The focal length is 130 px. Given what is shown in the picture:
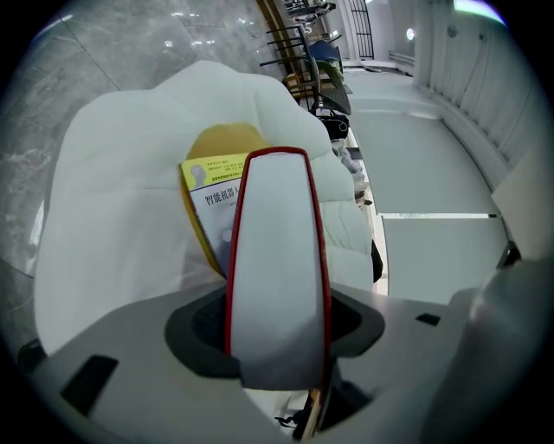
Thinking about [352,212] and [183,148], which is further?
[352,212]

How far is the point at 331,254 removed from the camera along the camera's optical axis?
16.12 inches

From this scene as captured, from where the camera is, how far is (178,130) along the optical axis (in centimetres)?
15.1

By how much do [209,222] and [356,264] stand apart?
18.31 inches

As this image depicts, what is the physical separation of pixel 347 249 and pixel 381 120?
2.026m

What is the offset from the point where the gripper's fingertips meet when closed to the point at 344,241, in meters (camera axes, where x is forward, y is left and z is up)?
(0.328, -0.241, -0.023)

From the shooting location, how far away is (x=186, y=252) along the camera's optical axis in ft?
0.531

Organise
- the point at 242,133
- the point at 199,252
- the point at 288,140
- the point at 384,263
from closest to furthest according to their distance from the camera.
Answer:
1. the point at 199,252
2. the point at 242,133
3. the point at 288,140
4. the point at 384,263

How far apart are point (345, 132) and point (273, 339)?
59.83 inches

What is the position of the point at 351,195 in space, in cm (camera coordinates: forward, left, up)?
(52.8, -33.1, 11.1)

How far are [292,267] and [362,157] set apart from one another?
1.473 m

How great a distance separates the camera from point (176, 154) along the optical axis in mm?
152

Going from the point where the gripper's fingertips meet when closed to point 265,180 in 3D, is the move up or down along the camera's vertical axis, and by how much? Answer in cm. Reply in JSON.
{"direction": "up", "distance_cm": 8.6}

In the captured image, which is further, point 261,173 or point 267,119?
point 267,119

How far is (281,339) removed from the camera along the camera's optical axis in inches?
2.64

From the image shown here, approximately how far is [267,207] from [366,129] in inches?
76.15

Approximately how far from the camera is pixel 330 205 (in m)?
0.498

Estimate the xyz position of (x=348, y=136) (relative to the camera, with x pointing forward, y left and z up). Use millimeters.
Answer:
(1312, -878, 1027)

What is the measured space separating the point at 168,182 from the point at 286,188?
0.546 ft

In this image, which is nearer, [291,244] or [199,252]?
[291,244]

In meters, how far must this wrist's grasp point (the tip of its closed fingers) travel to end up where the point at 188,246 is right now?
0.147

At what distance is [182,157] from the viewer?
0.160 m

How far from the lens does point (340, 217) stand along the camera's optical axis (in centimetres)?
48.0

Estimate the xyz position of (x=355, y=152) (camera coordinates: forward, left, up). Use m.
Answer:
(1.178, -0.844, 0.733)

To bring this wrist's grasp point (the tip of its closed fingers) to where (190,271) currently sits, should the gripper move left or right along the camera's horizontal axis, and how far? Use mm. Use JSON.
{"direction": "left", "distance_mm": 131}

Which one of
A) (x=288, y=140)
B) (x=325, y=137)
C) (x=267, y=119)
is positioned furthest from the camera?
(x=325, y=137)

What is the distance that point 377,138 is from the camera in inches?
44.07
